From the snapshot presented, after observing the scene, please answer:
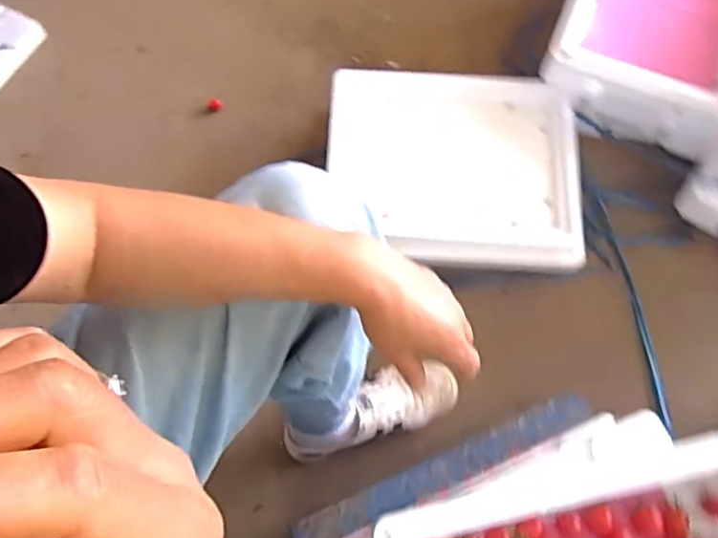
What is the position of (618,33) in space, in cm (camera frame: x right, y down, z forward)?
(42.2, -38.6, 102.7)

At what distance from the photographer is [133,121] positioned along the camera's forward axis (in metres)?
1.025

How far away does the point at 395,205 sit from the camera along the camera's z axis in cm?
89.5

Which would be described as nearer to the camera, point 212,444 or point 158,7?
point 212,444

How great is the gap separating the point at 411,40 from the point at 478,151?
0.286 m

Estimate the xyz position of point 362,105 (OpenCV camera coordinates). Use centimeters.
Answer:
(0.4, -24.9, 93.0)

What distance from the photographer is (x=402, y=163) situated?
922mm

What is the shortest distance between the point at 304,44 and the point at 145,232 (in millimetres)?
761

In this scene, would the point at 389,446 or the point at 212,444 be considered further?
the point at 389,446

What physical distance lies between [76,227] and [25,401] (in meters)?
0.278

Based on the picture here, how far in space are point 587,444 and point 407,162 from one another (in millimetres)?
473

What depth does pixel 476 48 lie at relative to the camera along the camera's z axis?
106.7 centimetres

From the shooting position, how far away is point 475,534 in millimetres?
559

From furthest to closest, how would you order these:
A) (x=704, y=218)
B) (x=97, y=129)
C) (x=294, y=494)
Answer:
1. (x=97, y=129)
2. (x=704, y=218)
3. (x=294, y=494)

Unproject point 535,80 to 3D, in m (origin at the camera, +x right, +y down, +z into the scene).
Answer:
(0.260, -0.280, 0.925)

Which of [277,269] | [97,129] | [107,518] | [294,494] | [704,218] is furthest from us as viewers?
[97,129]

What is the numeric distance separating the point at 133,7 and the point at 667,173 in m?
0.960

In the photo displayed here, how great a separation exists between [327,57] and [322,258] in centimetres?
72.5

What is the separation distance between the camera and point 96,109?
3.377ft

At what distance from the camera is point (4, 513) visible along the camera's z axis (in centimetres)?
11.9

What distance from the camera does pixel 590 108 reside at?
0.960 metres

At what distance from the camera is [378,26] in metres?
1.089

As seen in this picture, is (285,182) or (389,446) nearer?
(285,182)
